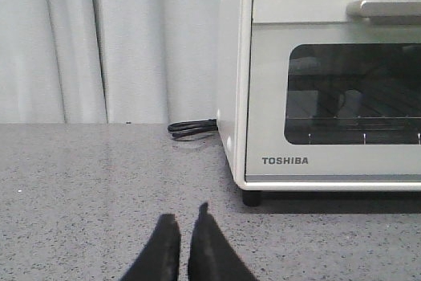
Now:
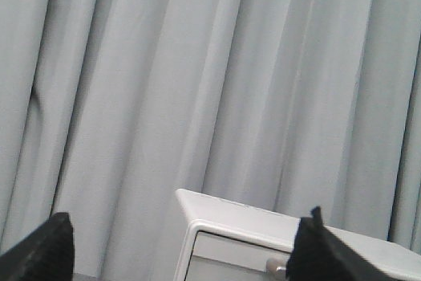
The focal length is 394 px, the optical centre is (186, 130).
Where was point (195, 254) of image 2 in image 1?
[256, 21]
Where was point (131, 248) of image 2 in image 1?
[191, 89]
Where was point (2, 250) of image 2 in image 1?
[69, 119]
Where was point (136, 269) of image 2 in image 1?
[202, 108]
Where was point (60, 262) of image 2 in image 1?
on the gripper
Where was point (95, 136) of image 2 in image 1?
out of view
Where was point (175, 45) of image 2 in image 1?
out of view
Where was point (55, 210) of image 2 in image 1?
[105, 67]
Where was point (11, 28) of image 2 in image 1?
out of view
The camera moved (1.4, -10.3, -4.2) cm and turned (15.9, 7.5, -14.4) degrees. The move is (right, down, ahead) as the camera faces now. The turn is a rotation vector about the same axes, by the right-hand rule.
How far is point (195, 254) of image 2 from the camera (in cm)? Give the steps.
Match in image 1: (256, 21)
Lens distortion: small
With the camera's turn undone = (256, 21) rotated by (-15.9, -7.5, 14.4) degrees = (213, 146)
Shift in y = 146 - 254 = -108 px
Pixels from centre = 146 - 130 = 16 px
Depth = (focal length * move down - pixels from centre * move ahead) / shift = (394 * (-10.3) - 16 * (-4.2)) / (-108) = (-4058.2 - (-67.2)) / (-108) = -3991 / (-108) = 37.0 cm
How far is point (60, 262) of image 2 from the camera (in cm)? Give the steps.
Match in image 1: it moves with the camera, so can't triangulate
Depth by eye: about 8.8 cm
